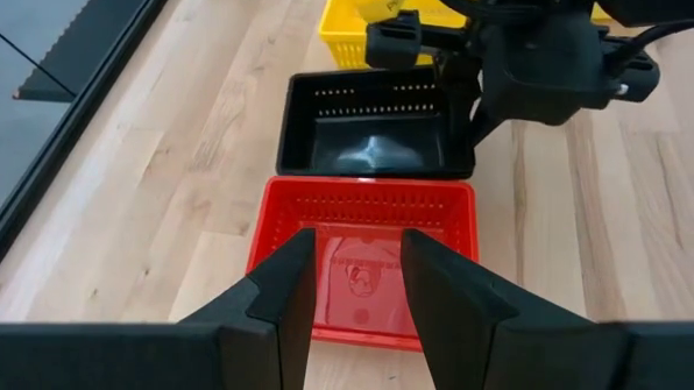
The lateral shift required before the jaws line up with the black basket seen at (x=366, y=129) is 3.1 centimeters right.
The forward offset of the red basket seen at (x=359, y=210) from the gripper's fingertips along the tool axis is 18.8 centimeters.
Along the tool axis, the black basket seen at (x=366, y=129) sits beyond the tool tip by 28.6 centimeters.
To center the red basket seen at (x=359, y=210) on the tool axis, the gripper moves 1.8 centimeters right and 7.0 centimeters down.
